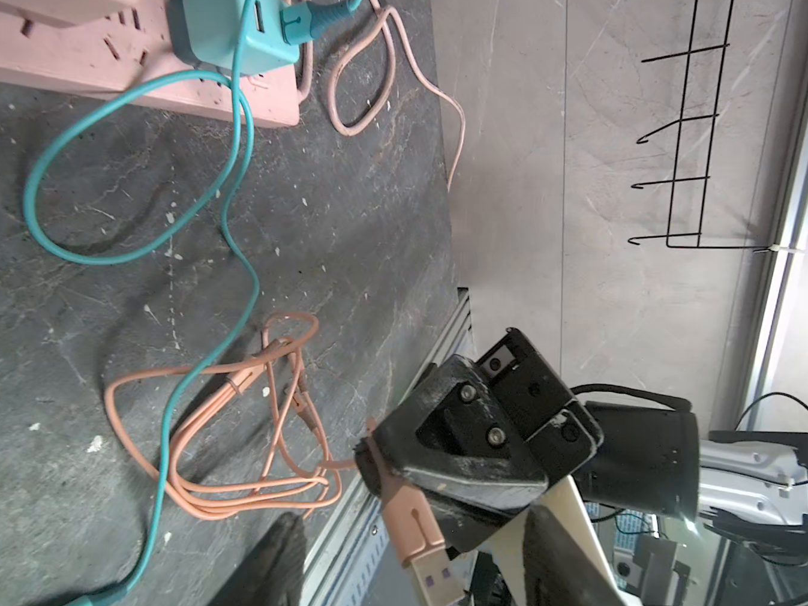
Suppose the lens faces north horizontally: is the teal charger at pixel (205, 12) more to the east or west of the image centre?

west

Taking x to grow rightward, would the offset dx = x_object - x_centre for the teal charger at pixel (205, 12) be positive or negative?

negative

